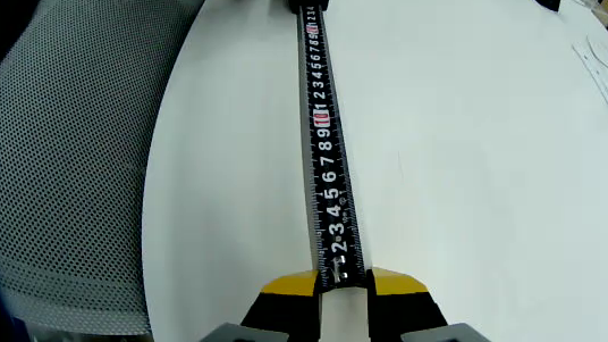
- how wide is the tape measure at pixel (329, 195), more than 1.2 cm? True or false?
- true
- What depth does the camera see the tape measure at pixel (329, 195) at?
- 0.132 m or so.
